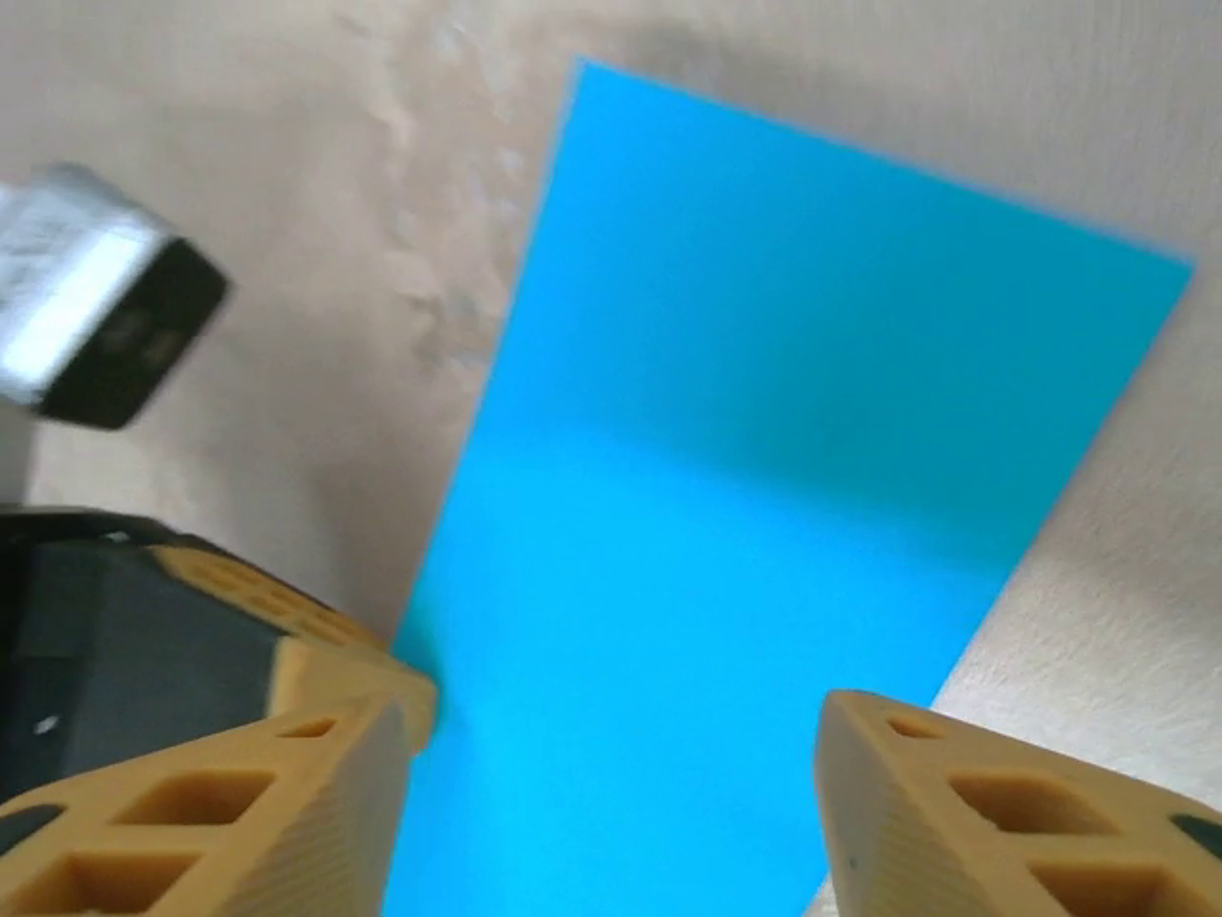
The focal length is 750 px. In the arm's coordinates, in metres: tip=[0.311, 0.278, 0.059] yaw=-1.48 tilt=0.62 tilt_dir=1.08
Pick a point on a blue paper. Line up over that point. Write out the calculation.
Blue paper: pixel (808, 377)
Going straight down, the gripper lands at: (753, 608)
Offset right in the picture ≈ 0.009 m
Offset up in the picture ≈ 0.041 m
Picture right, in the arm's axes = (cos(yaw), sin(yaw)) = (cos(-1.48), sin(-1.48)) = (0.091, -0.996)
Picture up, in the arm's axes = (-sin(yaw), cos(yaw)) = (0.996, 0.091)
Move = offset right · picture right + offset up · picture up = 0.009 · (0.091, -0.996) + 0.041 · (0.996, 0.091) = (0.042, -0.005) m
New position = tip + move = (0.311, 0.278) + (0.042, -0.005) = (0.353, 0.273) m
Length of the move = √(0.042² + (-0.005)²) = 0.042 m
Lined up before the move (within 0.02 m)? 0.042 ≥ 0.02, so no
